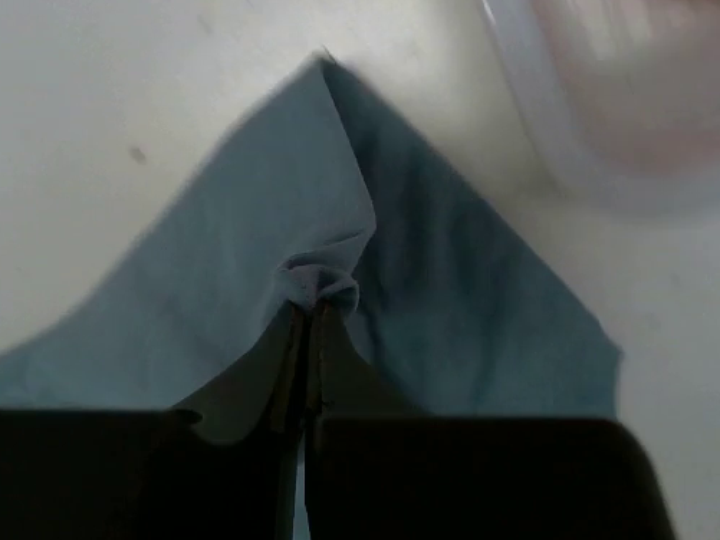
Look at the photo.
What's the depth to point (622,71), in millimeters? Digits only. 241
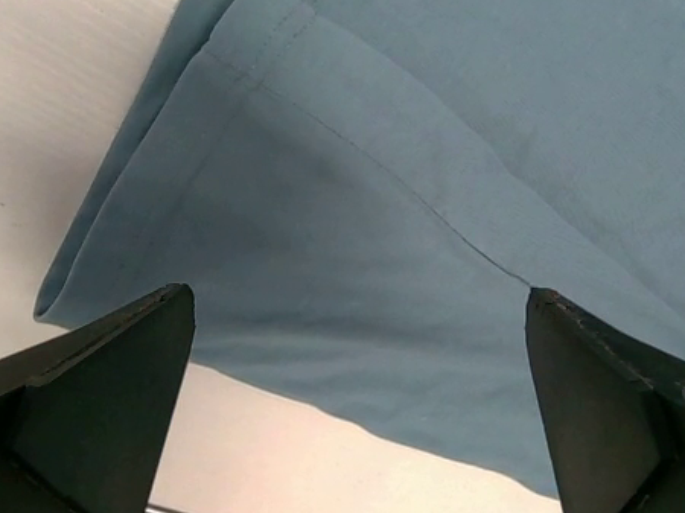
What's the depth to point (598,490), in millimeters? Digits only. 98
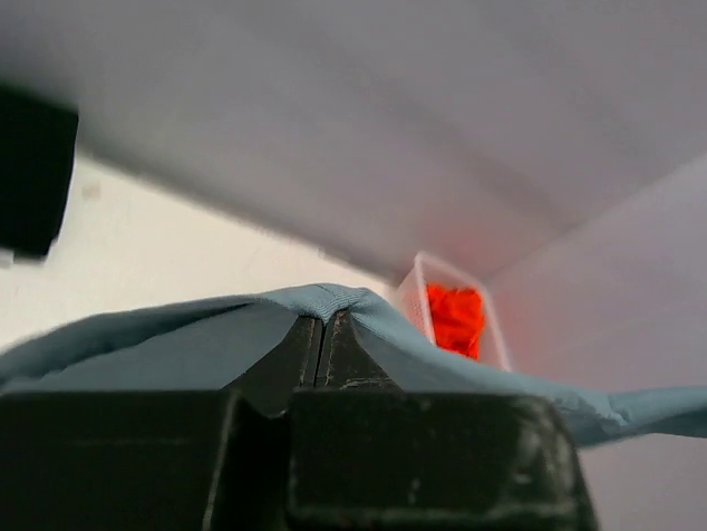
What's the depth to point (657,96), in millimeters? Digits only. 713
